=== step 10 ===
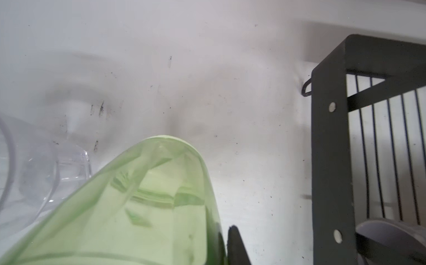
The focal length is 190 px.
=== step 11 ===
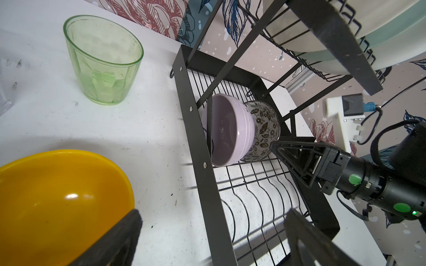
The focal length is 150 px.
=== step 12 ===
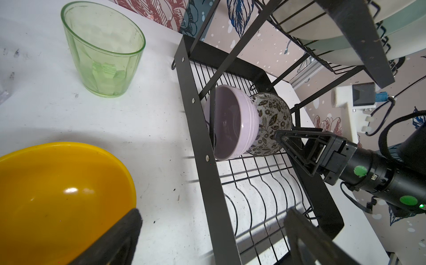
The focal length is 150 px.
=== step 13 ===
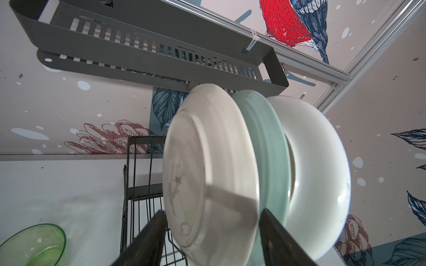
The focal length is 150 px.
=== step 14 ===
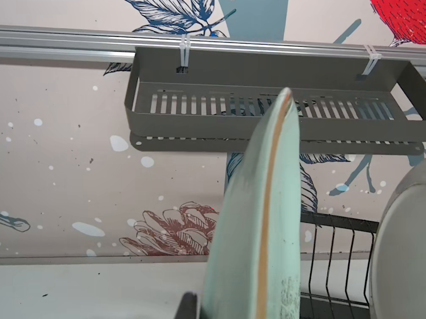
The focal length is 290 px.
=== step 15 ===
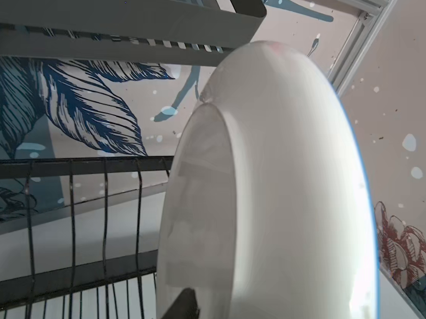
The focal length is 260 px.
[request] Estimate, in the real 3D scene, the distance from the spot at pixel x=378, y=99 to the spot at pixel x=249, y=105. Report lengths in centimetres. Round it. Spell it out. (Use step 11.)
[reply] Sixty centimetres
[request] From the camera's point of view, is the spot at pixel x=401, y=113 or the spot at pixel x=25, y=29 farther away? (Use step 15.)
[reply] The spot at pixel x=401, y=113
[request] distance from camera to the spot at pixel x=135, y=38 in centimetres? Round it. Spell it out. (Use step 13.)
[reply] Twenty-six centimetres
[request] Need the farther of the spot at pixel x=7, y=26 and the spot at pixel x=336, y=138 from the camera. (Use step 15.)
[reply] The spot at pixel x=7, y=26
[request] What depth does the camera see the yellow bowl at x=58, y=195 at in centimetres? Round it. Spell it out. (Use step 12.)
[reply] Fifteen centimetres
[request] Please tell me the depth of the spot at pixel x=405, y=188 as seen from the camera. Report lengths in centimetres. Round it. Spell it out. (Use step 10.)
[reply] Nineteen centimetres
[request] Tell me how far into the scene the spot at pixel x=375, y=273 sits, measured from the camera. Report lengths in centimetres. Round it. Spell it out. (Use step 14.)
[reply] Thirty-two centimetres
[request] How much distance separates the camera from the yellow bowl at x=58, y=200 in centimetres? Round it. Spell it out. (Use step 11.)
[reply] Sixteen centimetres
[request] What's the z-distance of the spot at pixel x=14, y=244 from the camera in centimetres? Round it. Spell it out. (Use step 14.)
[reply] Sixty-one centimetres
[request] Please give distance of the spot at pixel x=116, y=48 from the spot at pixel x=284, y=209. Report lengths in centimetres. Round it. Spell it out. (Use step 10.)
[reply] Twenty-five centimetres
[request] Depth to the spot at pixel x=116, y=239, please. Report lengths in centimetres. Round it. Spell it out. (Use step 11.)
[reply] Seven centimetres
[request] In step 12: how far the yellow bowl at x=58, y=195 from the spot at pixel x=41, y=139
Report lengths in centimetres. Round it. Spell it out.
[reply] Seven centimetres
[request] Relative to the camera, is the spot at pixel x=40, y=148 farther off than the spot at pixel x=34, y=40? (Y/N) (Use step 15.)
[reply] Y
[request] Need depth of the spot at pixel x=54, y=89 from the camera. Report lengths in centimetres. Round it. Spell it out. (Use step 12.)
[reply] Twenty centimetres
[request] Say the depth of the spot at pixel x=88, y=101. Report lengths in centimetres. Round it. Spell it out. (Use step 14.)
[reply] Forty-eight centimetres
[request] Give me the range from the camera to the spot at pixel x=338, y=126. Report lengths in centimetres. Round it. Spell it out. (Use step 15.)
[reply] Seven centimetres
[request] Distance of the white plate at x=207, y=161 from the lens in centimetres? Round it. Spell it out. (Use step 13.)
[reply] Ten centimetres
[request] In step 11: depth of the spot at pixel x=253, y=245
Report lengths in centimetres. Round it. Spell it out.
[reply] Twenty-five centimetres
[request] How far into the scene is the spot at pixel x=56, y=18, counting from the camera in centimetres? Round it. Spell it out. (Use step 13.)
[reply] Twenty-two centimetres
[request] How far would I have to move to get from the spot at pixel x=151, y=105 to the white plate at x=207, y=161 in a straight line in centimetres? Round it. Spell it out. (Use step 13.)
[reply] Thirty-nine centimetres
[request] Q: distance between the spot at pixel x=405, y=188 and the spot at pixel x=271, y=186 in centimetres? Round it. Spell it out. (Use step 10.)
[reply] Fifteen centimetres
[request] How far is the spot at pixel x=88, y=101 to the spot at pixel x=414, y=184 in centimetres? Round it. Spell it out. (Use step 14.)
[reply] Forty-seven centimetres
